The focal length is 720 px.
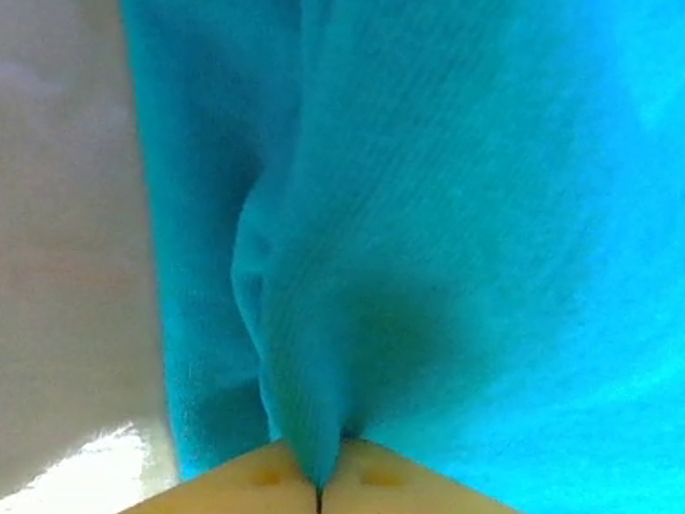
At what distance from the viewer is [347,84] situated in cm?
8.3

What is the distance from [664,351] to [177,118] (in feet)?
0.32

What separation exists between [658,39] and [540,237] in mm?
34

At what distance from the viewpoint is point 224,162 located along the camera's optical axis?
0.09m

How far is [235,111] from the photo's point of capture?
8.6 cm

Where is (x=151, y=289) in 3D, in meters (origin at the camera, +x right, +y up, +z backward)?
(-0.025, -0.004, -0.093)

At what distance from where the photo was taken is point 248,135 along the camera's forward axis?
0.09 metres

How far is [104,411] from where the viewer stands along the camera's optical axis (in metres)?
0.09

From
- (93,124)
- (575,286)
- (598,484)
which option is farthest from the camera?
(598,484)

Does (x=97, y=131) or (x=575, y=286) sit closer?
(x=97, y=131)

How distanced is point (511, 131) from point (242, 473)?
0.05m

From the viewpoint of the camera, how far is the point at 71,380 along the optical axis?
89 mm

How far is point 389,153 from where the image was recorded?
0.287 feet

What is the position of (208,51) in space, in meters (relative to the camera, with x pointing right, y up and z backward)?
(-0.016, 0.024, -0.083)

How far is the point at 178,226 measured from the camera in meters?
0.09

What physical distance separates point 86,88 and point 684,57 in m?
0.09

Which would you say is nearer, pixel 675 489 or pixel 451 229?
pixel 451 229

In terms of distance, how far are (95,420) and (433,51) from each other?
0.208ft

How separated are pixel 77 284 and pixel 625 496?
0.12m

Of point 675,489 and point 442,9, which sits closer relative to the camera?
point 442,9

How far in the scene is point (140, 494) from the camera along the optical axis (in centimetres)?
10.2

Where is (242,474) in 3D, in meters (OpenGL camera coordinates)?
(-0.011, -0.024, -0.081)

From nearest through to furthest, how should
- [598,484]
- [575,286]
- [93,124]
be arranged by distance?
1. [93,124]
2. [575,286]
3. [598,484]
